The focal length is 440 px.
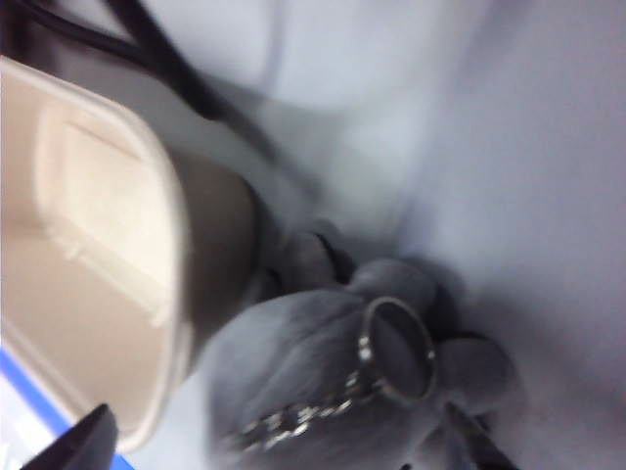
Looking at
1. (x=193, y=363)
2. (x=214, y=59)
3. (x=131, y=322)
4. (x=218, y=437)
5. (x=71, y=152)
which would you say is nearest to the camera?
(x=218, y=437)

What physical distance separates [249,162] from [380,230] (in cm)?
5.6

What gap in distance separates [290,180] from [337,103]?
3.1 centimetres

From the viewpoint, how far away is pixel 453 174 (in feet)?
0.395

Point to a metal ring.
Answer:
[396,351]

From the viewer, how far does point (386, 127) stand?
0.129 m

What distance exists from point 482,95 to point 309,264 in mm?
67

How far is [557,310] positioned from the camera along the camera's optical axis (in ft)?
0.364

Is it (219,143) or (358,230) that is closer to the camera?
(358,230)

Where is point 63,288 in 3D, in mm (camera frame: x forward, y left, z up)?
(209, 119, -26)

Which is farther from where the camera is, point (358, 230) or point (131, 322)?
point (131, 322)

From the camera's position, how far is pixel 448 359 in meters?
0.115

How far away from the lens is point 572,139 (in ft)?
0.341

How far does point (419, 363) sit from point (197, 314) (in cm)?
5.9

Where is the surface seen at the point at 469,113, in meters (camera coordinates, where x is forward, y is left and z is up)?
(0.116, -0.039, 0.031)

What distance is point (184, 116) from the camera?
0.175 meters

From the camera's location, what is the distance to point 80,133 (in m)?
0.212

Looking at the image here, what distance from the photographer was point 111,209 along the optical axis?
0.681ft
